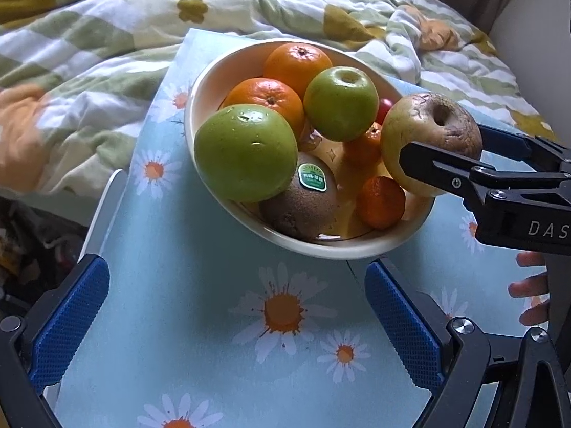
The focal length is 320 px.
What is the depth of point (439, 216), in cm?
23.3
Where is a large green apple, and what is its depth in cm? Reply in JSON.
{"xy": [244, 145], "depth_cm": 14.9}
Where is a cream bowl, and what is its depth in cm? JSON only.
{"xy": [239, 65], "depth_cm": 25.6}
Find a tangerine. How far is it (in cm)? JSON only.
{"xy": [267, 92], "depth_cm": 20.3}
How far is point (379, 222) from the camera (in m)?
0.193
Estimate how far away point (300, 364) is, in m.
0.164
